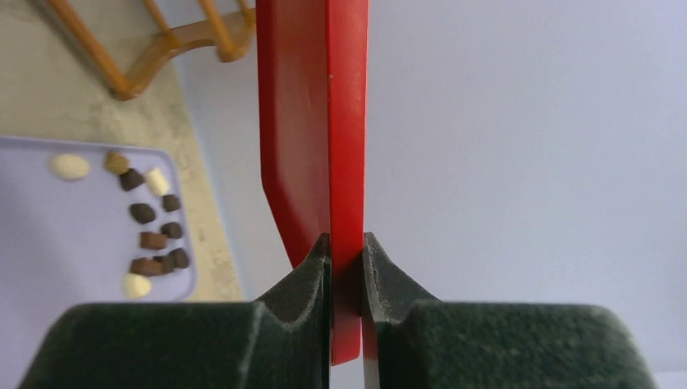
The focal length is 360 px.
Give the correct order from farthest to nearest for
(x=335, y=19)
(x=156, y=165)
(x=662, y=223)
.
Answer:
(x=662, y=223), (x=156, y=165), (x=335, y=19)

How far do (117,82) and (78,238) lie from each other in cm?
19.4

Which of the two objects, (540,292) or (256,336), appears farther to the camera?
(540,292)

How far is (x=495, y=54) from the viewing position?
1.835 ft

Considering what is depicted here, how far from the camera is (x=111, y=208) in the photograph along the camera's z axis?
42.6 centimetres

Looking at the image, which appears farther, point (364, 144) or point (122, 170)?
point (122, 170)

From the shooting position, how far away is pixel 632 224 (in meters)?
0.594

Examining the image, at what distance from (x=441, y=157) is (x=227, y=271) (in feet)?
1.448

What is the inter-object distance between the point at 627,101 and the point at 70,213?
770 millimetres

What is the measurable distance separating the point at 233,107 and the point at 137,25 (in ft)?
0.586

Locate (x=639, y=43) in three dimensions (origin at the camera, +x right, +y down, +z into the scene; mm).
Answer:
(448, -228, 527)

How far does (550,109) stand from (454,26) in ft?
0.669

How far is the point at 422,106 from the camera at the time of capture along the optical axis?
1.944 ft

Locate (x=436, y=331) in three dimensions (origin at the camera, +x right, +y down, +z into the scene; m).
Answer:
(0.009, 0.013, 0.033)

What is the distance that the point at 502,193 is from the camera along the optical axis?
609 millimetres

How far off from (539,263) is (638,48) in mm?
373

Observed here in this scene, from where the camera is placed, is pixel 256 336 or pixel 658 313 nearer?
pixel 256 336

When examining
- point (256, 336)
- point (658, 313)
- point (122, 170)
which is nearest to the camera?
point (256, 336)

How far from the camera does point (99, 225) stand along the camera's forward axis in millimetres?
404

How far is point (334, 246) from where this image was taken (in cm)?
11.2

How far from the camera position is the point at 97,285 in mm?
387

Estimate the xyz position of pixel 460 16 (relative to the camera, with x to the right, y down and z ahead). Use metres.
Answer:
(0.183, -0.278, 0.553)

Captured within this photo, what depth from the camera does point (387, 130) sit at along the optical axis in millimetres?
609
